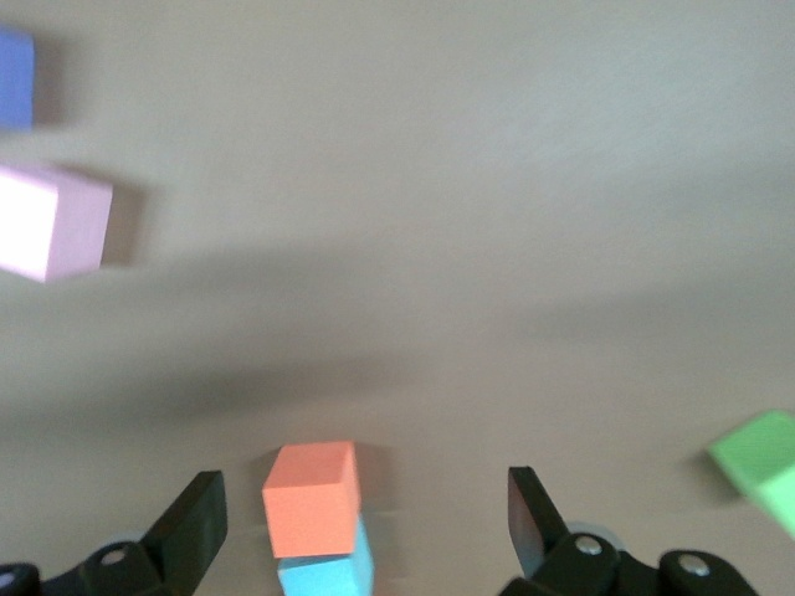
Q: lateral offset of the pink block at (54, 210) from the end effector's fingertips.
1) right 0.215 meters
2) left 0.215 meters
2) left 0.215 meters
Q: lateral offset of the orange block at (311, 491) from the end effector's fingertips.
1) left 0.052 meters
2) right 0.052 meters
1) left 0.052 meters
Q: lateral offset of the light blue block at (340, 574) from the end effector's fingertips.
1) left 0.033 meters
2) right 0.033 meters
1) left 0.033 meters
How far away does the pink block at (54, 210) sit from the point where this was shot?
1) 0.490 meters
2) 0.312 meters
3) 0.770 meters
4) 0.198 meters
2) 0.312 meters
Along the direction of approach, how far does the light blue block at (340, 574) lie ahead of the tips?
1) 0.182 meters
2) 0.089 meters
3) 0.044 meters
1) 0.182 meters
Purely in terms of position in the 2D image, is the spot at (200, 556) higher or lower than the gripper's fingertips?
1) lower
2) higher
1) lower
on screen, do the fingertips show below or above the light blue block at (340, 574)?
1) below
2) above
2) above
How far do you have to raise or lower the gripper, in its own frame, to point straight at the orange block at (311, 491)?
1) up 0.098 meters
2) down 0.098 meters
2) down 0.098 meters
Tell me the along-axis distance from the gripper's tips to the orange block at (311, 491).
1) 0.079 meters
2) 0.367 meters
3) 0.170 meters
3) 0.170 meters
